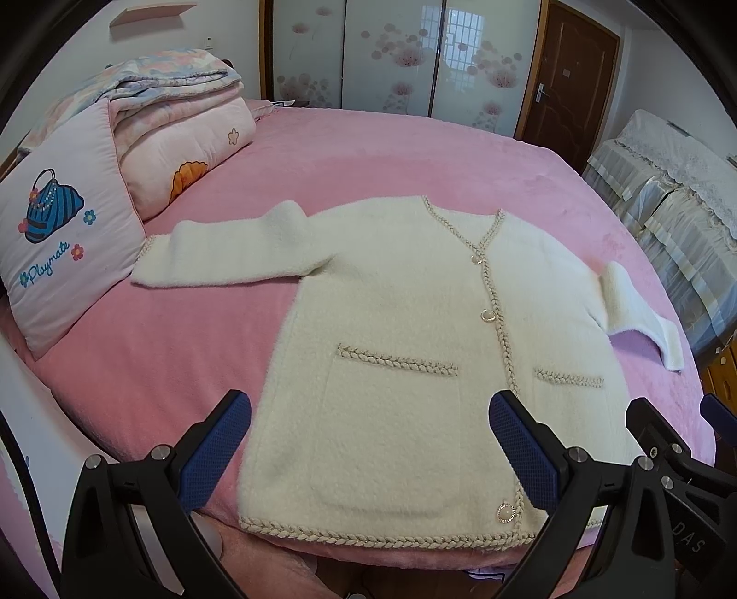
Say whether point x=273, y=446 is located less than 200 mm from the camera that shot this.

no

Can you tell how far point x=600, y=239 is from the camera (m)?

approx. 0.644 m

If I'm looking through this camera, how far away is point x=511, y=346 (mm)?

approx. 363 mm

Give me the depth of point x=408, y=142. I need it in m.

approx. 0.892 m

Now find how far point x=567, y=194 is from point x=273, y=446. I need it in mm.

approx. 1209 mm

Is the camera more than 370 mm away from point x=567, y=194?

yes

